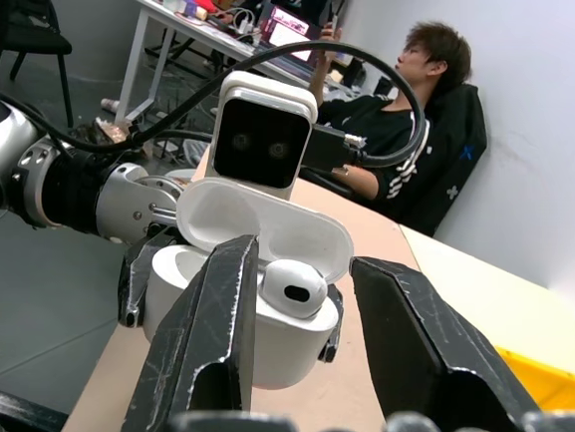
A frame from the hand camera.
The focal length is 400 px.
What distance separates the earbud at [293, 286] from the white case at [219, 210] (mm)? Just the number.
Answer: 39
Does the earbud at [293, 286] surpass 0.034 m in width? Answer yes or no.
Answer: no
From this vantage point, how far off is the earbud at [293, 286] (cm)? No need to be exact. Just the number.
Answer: 11
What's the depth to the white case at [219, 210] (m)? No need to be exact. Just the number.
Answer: 0.13
